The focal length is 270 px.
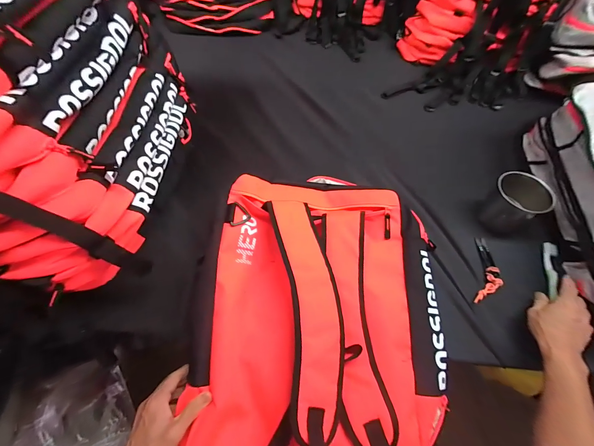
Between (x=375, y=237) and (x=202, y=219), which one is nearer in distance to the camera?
(x=375, y=237)

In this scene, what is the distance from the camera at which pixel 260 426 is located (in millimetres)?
399

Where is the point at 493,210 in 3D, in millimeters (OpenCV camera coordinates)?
(415, -27, 575)

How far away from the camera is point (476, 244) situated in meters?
0.573

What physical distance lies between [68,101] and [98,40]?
4.59 inches

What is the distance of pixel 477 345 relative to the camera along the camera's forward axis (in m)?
0.475

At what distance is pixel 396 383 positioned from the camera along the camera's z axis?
421mm

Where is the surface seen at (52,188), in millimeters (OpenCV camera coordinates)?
(-296, -42, 328)

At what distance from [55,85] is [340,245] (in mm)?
455

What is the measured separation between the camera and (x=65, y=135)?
34.1 centimetres

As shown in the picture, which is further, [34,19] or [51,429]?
[51,429]

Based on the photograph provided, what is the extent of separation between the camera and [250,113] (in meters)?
0.793

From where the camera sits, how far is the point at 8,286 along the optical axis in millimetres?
325

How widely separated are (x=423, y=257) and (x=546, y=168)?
43.6cm

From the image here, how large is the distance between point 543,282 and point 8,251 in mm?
835

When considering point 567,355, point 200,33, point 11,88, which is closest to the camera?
point 11,88

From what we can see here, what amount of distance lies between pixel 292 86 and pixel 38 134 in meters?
0.724

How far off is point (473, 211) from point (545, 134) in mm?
294

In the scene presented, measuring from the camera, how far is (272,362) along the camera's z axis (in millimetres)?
446

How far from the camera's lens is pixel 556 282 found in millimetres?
514

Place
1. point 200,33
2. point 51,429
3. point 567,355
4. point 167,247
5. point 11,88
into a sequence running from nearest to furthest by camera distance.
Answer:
1. point 11,88
2. point 567,355
3. point 167,247
4. point 51,429
5. point 200,33

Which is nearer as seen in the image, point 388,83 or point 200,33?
point 388,83

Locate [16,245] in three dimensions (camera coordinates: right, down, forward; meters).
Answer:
(-0.314, 0.025, 0.305)
